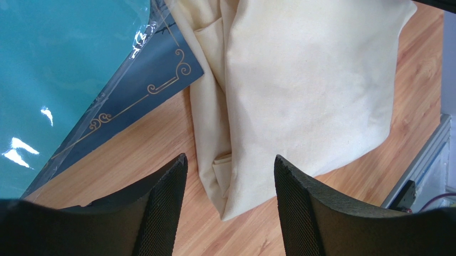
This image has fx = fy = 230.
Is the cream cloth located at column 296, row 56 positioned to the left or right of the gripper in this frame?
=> Right.
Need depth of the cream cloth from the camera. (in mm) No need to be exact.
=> 183 mm.
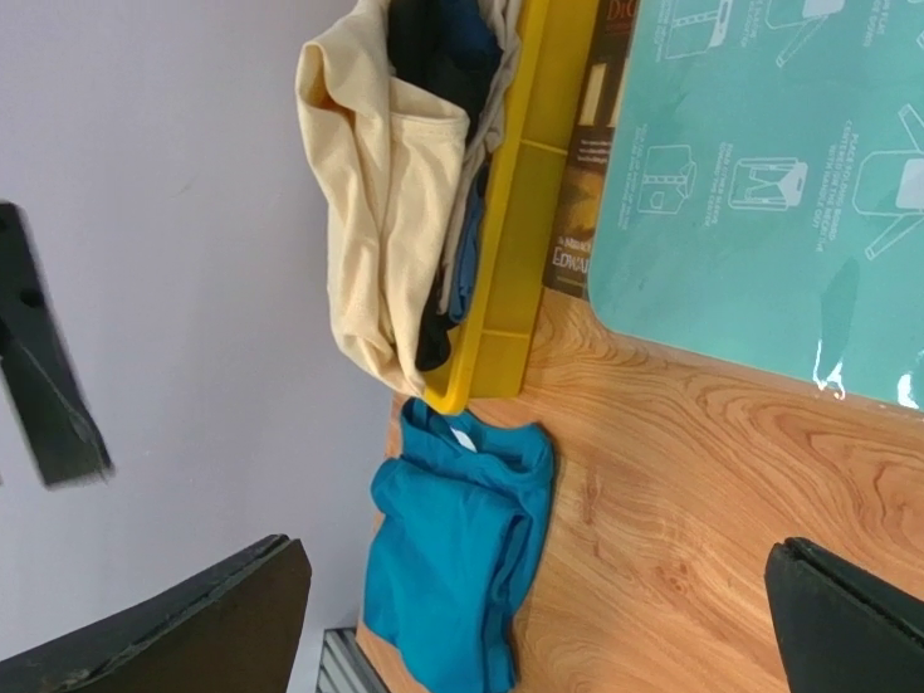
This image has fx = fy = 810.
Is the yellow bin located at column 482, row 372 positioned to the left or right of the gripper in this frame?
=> Left.
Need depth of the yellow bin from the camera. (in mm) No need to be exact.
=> 562 mm.
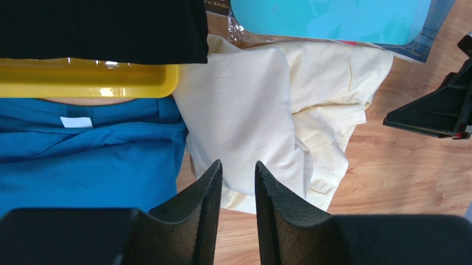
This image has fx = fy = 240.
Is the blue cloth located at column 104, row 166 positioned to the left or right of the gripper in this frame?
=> Left.
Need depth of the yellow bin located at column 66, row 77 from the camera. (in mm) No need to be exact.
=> 202 mm.
